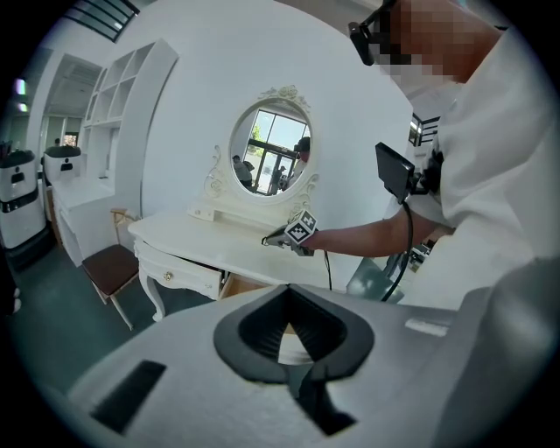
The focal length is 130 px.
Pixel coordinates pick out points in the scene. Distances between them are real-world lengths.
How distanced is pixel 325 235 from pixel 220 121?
0.849m

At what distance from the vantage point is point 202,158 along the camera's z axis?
69.0 cm

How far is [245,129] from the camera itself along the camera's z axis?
2.201 ft

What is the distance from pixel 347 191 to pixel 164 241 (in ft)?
3.308

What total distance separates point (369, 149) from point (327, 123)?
32.4cm

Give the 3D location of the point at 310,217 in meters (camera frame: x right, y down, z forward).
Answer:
(0.086, -0.017, 0.418)

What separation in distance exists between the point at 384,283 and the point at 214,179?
323.8 centimetres

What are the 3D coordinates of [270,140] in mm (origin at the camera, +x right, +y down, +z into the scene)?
(-75, -490, 708)

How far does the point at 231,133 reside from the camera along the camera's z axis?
2.134ft

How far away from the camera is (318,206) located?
818mm

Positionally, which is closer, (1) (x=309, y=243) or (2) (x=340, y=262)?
(1) (x=309, y=243)

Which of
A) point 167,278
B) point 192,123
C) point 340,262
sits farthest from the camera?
point 340,262

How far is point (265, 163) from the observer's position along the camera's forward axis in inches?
29.41

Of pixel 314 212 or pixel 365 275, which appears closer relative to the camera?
pixel 314 212

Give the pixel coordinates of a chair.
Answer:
[113, 266]

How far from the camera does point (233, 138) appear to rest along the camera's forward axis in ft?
2.203

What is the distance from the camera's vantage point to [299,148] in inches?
28.33

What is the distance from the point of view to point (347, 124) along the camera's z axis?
0.652 metres
